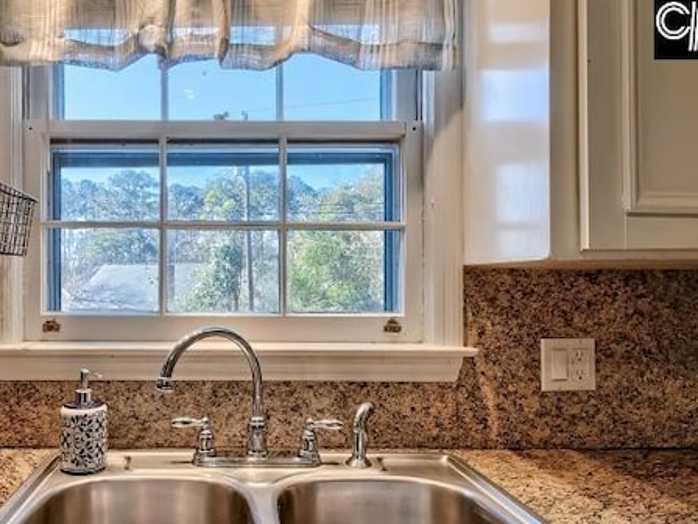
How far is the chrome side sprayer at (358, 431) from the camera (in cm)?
120.5
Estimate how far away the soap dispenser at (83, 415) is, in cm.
113.7
